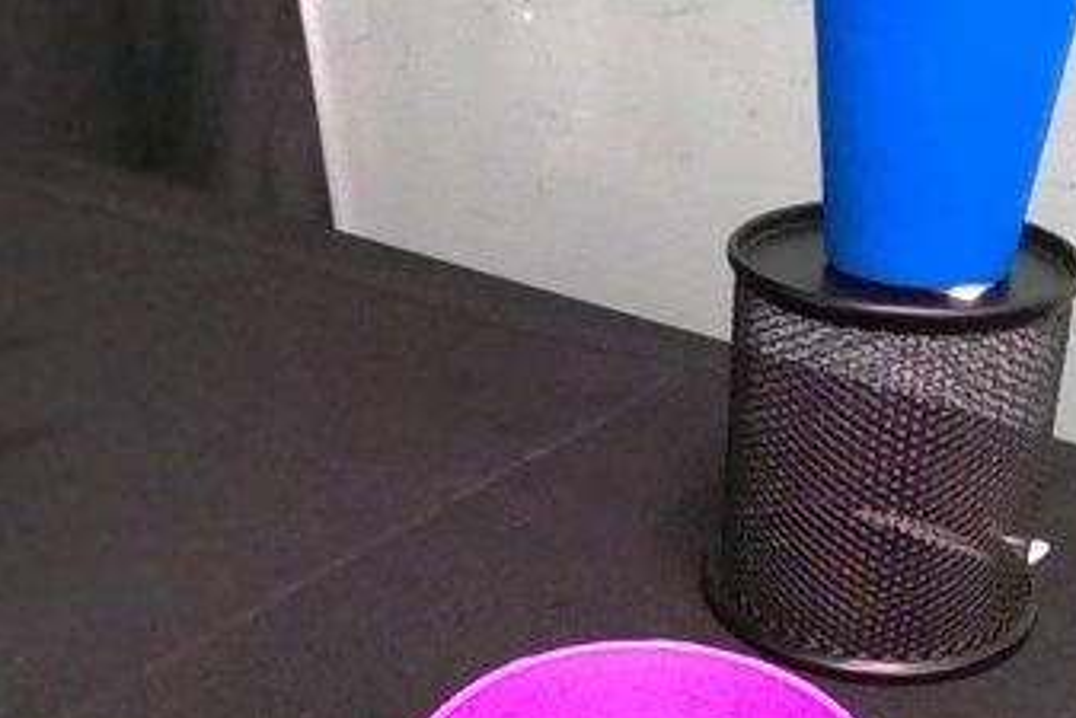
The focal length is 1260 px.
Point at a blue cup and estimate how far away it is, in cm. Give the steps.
Location: (949, 1)
Edges: (818, 94), (1055, 94)
Span in the image = 1055 − 818 = 237 px
Physical span ≈ 5.0 cm
Distance = focal length × physical span / span in the image = 1260 × 5.0 / 237 = 26.6 cm
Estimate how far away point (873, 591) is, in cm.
30.4
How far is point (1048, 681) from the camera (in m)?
0.310
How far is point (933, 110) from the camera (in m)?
0.267
